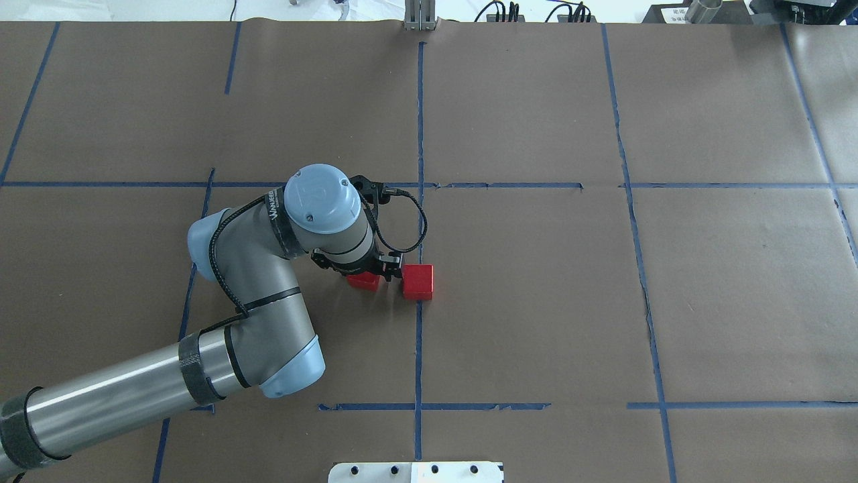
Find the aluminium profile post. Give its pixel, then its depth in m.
(419, 15), 0.992 m
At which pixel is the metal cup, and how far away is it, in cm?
(700, 11), 107.5 cm
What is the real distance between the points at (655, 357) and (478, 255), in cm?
34.3
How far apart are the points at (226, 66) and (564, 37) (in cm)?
72.7
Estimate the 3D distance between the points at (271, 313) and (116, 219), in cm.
54.4
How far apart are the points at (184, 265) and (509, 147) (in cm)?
64.4
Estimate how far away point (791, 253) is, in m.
0.857
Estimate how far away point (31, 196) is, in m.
0.881
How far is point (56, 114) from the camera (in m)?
0.942
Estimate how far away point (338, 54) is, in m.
1.008
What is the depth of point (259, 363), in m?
0.512
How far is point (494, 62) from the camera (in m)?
1.002
